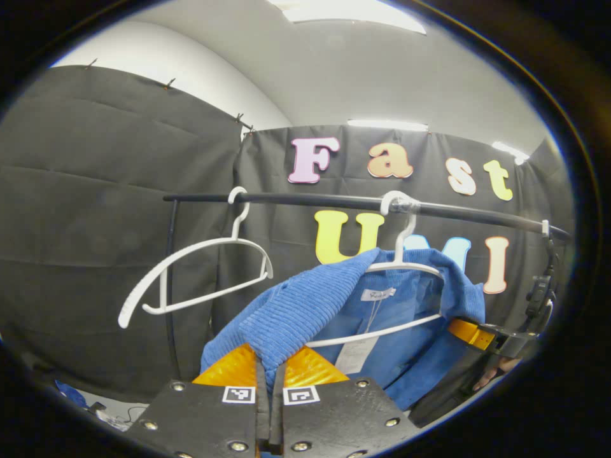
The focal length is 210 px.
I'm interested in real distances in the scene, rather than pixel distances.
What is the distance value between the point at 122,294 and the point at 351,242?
1089mm

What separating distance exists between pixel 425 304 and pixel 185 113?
1371 mm

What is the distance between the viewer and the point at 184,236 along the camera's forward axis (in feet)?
2.77

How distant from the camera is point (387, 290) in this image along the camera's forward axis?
21.4 cm

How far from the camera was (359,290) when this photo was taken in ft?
0.68

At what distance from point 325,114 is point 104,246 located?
3279 mm

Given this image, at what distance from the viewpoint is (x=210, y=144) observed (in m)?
1.01

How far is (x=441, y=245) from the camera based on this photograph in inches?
31.72

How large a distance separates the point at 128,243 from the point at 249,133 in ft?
3.72

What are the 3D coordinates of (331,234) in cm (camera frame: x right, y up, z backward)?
(13.2, -3.0, -99.4)

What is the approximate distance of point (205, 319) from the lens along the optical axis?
86.7 cm

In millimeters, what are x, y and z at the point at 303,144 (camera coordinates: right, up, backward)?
(5, 579, -1134)

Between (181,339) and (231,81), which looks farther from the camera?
(231,81)

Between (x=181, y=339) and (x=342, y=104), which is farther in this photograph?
(x=342, y=104)

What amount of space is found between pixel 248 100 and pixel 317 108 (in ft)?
3.81

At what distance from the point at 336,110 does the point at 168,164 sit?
8.908 ft

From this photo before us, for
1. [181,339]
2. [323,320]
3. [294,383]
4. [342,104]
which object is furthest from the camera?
[342,104]

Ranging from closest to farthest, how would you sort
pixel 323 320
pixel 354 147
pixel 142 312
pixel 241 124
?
pixel 323 320, pixel 142 312, pixel 354 147, pixel 241 124

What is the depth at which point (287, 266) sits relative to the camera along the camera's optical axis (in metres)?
0.98

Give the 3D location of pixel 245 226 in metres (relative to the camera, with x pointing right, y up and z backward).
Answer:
(-0.312, 0.018, -1.033)

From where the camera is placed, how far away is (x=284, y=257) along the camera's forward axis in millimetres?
1001

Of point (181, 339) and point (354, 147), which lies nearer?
point (181, 339)

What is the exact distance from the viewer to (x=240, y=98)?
5.670ft
